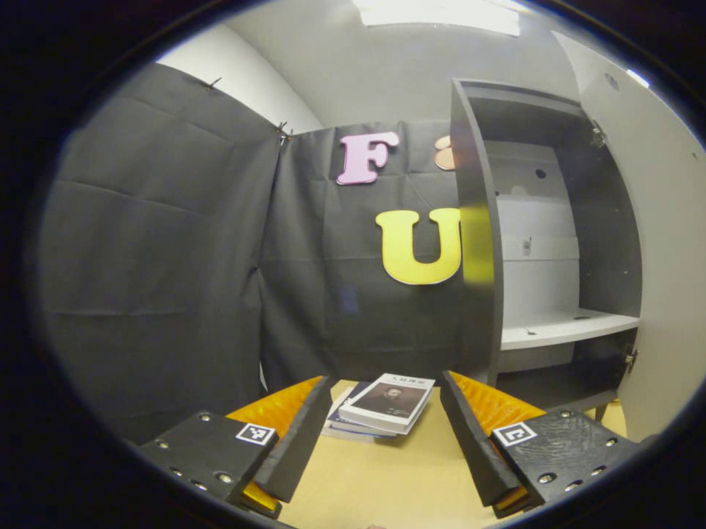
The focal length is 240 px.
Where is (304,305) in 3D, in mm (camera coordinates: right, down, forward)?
(-214, 198, 987)

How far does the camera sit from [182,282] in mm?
655

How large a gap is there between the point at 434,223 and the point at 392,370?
0.722m

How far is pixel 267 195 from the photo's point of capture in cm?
108.1

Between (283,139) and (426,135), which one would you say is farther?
(283,139)

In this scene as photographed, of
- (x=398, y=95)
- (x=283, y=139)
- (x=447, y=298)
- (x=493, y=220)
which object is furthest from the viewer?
(x=398, y=95)

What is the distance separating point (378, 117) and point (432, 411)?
320.3 cm

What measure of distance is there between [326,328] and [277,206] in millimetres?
682

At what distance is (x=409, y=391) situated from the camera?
0.568 metres

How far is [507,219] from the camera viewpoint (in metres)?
0.578

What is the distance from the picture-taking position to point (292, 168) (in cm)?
111.2

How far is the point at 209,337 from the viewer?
71.2cm

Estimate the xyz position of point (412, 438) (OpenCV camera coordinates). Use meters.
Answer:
(0.137, 0.535, 0.453)

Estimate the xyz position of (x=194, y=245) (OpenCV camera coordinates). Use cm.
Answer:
(-58.4, -8.0, 71.4)

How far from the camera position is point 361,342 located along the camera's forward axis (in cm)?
92.5

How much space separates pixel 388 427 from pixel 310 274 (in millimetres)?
734

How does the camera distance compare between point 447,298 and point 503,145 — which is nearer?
point 503,145

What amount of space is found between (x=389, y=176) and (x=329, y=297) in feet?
2.190

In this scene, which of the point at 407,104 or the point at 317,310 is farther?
the point at 407,104

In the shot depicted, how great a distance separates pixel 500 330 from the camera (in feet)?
1.005

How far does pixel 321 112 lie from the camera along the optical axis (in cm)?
235.4

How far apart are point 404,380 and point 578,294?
0.645 meters

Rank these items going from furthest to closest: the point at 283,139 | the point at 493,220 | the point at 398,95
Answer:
the point at 398,95 > the point at 283,139 > the point at 493,220
